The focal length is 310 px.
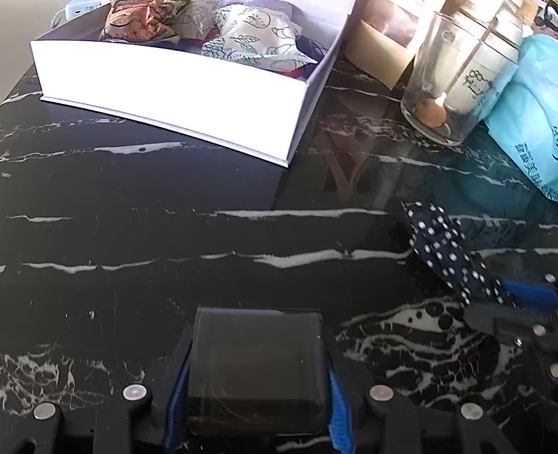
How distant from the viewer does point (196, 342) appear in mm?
97

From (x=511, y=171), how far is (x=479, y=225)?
167 millimetres

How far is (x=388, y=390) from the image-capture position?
0.247 feet

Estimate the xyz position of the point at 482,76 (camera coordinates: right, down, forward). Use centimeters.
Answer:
(22.8, -17.1, 26.6)

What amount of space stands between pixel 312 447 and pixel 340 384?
0.07 meters

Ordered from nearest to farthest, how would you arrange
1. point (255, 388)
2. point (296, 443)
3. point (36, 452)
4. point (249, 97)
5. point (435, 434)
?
point (36, 452) → point (435, 434) → point (255, 388) → point (296, 443) → point (249, 97)

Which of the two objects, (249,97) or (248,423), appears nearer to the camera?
(248,423)

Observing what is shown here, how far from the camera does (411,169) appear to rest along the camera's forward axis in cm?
25.9

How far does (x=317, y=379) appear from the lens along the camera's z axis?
0.293 feet

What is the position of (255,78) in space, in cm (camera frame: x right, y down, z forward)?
(-1.3, -9.1, 17.6)

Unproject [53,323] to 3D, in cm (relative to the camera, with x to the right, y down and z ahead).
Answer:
(-11.7, 4.9, 12.7)

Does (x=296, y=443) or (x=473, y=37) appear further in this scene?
(x=473, y=37)

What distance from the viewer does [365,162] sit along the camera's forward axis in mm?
248

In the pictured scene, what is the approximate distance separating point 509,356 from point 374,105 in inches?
10.79

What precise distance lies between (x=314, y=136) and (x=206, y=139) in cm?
8.9

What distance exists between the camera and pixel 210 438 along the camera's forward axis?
11.5 cm

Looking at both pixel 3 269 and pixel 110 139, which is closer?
pixel 3 269

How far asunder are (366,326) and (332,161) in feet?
0.43

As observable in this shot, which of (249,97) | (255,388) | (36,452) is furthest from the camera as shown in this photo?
(249,97)

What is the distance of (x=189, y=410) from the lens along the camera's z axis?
80 millimetres

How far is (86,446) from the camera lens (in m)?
0.05

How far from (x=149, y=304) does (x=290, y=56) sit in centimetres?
24.0

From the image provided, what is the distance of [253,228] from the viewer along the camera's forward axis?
188 millimetres
